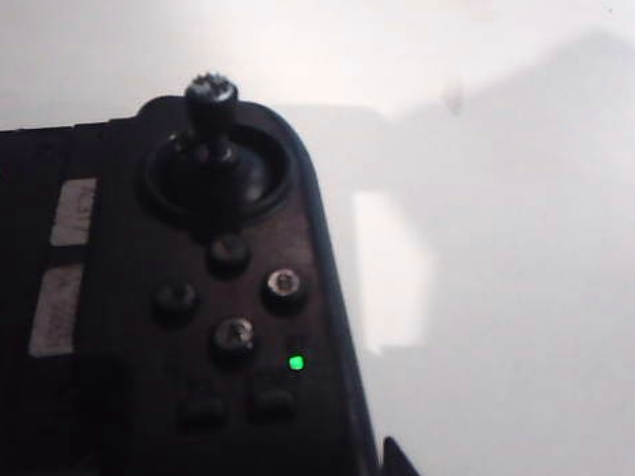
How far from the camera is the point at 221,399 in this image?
87 mm

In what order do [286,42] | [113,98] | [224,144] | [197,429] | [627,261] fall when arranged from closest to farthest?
1. [197,429]
2. [224,144]
3. [627,261]
4. [113,98]
5. [286,42]

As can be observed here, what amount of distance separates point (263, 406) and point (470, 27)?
0.18 metres

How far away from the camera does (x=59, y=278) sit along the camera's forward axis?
0.12 metres

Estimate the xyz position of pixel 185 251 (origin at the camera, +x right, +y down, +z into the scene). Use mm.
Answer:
(-23, 2, 106)

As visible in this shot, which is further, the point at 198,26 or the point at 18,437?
the point at 198,26

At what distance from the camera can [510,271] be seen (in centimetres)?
16.4

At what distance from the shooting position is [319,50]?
0.688 feet

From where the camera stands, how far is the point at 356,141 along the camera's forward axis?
18.7 cm

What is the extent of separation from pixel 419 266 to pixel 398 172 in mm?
32

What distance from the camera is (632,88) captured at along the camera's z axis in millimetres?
209

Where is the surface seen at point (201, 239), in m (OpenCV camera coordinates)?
(-0.020, 0.000, 0.107)

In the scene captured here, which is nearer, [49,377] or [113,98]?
[49,377]

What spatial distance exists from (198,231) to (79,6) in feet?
0.49

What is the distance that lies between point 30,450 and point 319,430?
0.05 meters

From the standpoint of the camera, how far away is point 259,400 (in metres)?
0.09

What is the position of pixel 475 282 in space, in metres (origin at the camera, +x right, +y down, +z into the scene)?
(0.041, 0.011, 0.162)

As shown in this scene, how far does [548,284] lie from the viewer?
16.3 cm

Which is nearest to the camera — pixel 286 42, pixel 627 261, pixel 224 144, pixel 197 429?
pixel 197 429

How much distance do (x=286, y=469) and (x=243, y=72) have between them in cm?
14.7

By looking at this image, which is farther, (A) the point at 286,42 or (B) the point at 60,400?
(A) the point at 286,42

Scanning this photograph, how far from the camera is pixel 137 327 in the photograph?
96 millimetres

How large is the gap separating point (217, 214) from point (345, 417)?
0.142 feet
